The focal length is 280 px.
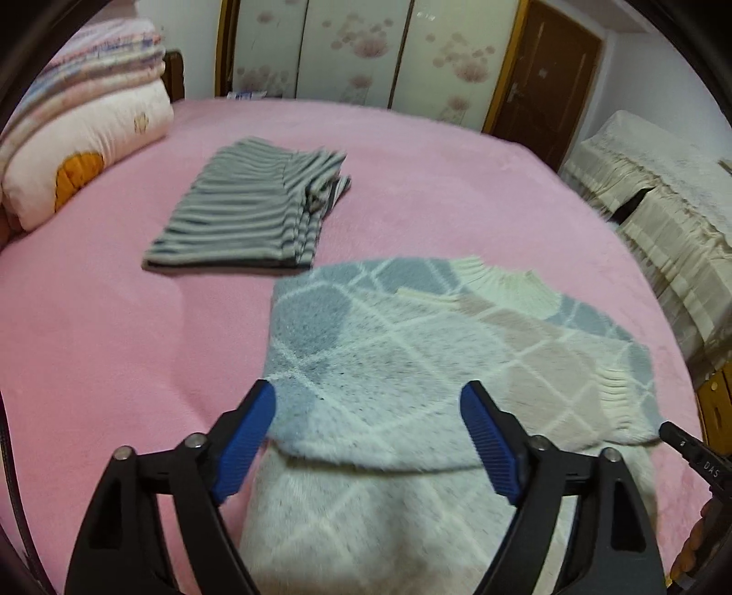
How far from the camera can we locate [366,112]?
3.380ft

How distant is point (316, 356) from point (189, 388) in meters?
0.108

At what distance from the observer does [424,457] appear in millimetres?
165

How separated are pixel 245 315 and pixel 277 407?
0.341 ft

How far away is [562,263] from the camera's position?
39.0 centimetres

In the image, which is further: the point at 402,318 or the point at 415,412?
the point at 402,318

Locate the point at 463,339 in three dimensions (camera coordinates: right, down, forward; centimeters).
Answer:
(8.5, 2.5, 23.1)

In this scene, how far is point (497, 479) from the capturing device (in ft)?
0.225

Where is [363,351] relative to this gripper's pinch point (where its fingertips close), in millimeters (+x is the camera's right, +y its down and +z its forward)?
(0, -4, 82)

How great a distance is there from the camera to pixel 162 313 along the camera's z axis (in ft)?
0.746

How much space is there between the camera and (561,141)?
1.931 m

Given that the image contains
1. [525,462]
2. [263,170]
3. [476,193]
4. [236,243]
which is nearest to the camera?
[525,462]

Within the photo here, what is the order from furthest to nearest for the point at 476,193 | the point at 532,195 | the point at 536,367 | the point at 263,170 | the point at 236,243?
1. the point at 532,195
2. the point at 476,193
3. the point at 263,170
4. the point at 236,243
5. the point at 536,367

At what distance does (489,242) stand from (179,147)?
31.43 inches

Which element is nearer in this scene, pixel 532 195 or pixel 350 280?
pixel 350 280

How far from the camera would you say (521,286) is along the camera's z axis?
322 millimetres

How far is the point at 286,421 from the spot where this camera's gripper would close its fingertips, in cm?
7.0

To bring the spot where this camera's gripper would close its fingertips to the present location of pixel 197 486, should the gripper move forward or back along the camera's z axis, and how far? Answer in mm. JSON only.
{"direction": "back", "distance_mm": 80}

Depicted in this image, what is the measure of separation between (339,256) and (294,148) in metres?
0.436

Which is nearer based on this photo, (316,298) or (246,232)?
(316,298)

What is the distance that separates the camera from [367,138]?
27.14 inches

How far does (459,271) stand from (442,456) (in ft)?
0.700

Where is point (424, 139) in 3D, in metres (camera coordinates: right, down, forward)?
(0.195, -0.560, 0.788)

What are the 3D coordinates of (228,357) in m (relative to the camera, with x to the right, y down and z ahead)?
(-0.112, 0.039, 0.210)

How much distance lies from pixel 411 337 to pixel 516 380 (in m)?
0.100

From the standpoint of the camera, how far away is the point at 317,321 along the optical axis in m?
0.225

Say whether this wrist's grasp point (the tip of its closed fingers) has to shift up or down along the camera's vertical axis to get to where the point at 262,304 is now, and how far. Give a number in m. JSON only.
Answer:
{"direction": "up", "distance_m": 0.041}
